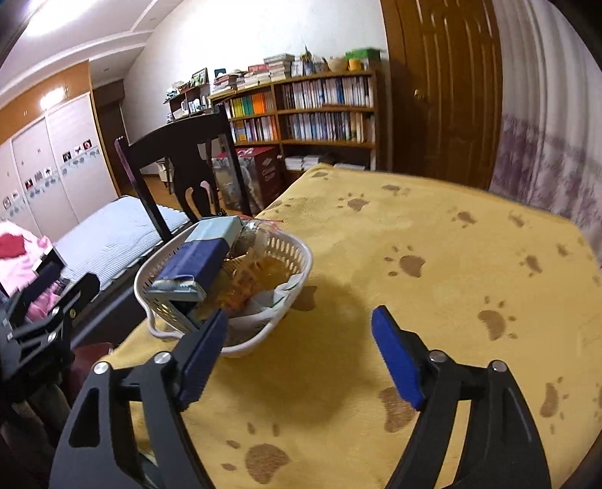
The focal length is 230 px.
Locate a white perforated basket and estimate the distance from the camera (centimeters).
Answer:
(297, 252), 26.5 centimeters

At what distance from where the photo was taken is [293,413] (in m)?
0.173

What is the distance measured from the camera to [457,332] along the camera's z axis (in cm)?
20.8

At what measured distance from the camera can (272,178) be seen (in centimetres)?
190.1

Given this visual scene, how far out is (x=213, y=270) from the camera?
0.190 metres

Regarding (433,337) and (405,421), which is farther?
(433,337)

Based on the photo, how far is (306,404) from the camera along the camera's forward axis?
0.587ft

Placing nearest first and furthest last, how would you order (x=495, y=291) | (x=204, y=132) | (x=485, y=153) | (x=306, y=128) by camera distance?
1. (x=495, y=291)
2. (x=204, y=132)
3. (x=485, y=153)
4. (x=306, y=128)

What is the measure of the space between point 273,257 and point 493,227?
41.0 centimetres

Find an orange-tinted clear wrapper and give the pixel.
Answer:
[252, 274]

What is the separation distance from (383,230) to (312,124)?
1.566m

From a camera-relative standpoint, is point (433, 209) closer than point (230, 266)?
No

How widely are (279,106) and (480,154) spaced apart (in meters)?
1.572

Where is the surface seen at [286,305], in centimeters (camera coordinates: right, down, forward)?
(-1.2, 5.1, 19.2)

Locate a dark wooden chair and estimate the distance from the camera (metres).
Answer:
(180,164), 0.642 metres

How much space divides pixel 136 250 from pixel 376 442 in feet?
4.417

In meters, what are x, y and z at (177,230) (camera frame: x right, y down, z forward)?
(-0.708, -0.080, 1.207)

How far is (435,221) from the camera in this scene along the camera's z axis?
371 millimetres

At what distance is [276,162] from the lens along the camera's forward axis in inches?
74.43

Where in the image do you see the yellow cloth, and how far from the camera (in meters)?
[434, 263], 0.296 meters

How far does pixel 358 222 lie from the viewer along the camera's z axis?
387 mm
